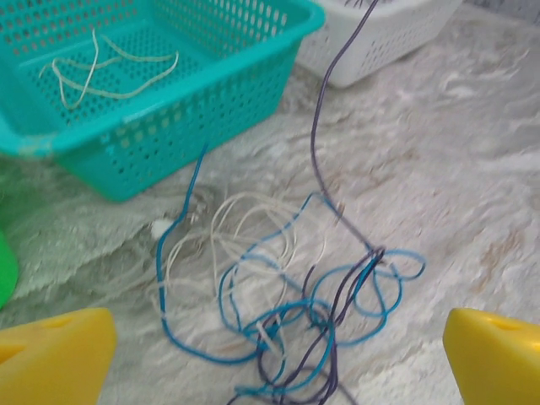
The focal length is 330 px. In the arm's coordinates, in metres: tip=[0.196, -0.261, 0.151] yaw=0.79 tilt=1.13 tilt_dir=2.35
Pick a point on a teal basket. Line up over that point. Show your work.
Teal basket: at (132, 151)
Spot straight below the gripper: (277, 402)
Offset right in the picture ≈ -0.105 m
Offset up in the picture ≈ 0.147 m
Picture right, in the arm's axes = (cos(yaw), sin(yaw)) = (cos(0.79), sin(0.79)) = (0.704, 0.710)
Picture up, in the arm's axes = (-sin(yaw), cos(yaw)) = (-0.710, 0.704)
Move = offset right · picture right + offset up · picture up = -0.105 · (0.704, 0.710) + 0.147 · (-0.710, 0.704) = (-0.178, 0.029) m
New position = tip + move = (0.196, -0.261) + (-0.178, 0.029) = (0.018, -0.232) m
Distance to move = √((-0.178)² + 0.029²) = 0.180 m
Lined up already (within 0.02 m)? 0.180 ≥ 0.02, so no
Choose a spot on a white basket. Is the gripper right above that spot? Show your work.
White basket: at (400, 25)
Spot straight below the gripper: (277, 402)
Offset right in the picture ≈ 0.127 m
Offset up in the picture ≈ 0.321 m
Picture right, in the arm's axes = (cos(yaw), sin(yaw)) = (cos(0.79), sin(0.79)) = (0.704, 0.710)
Picture up, in the arm's axes = (-sin(yaw), cos(yaw)) = (-0.710, 0.704)
Move = offset right · picture right + offset up · picture up = 0.127 · (0.704, 0.710) + 0.321 · (-0.710, 0.704) = (-0.139, 0.316) m
New position = tip + move = (0.196, -0.261) + (-0.139, 0.316) = (0.057, 0.055) m
Distance to move = √((-0.139)² + 0.316²) = 0.345 m
Lined up (within 0.02 m)? 0.345 ≥ 0.02, so no
